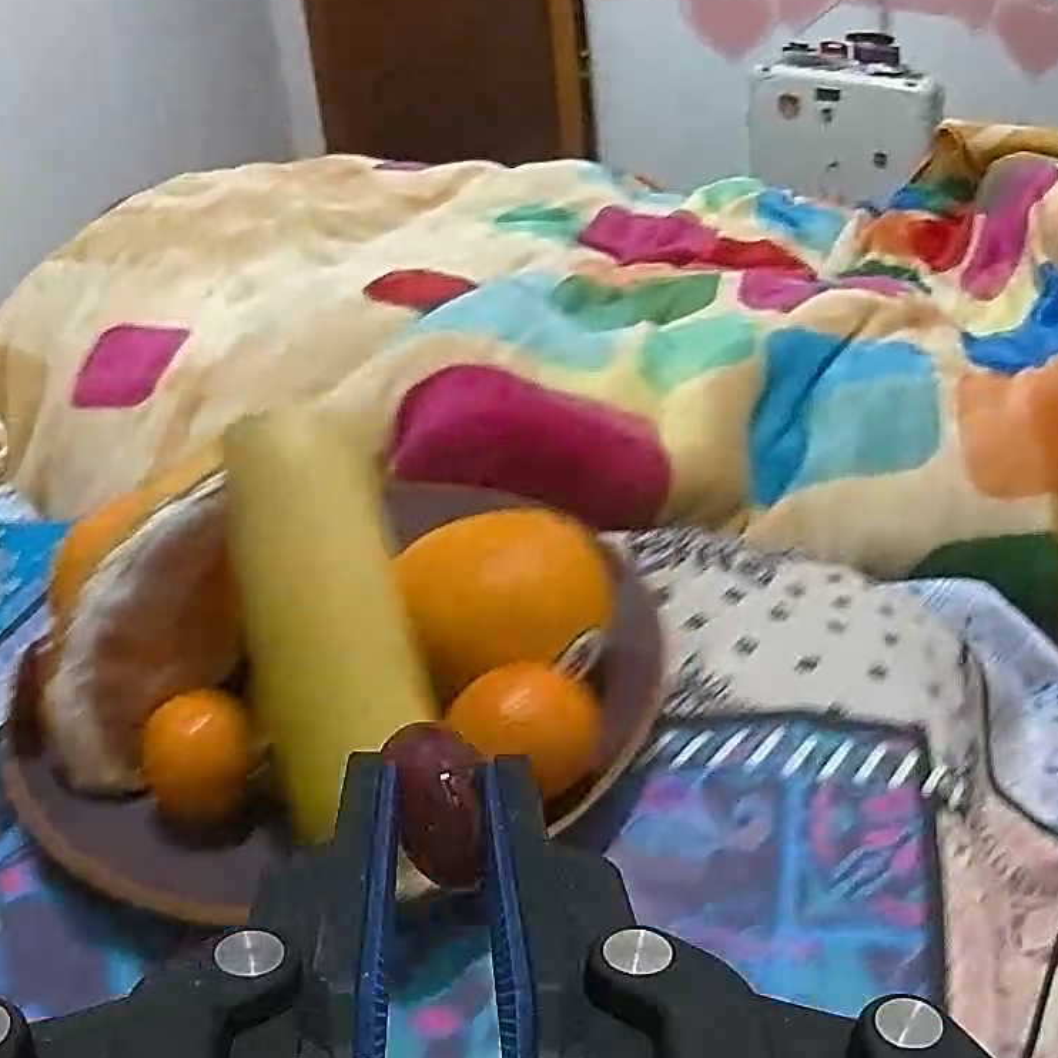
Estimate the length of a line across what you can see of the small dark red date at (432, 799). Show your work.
Real span ~ 2.3 cm
Endpoints: (432, 723), (432, 880)
Span in the image = 880 - 723 = 157 px
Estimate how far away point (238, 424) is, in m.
0.203
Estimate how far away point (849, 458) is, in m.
0.455
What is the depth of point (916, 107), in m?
1.241
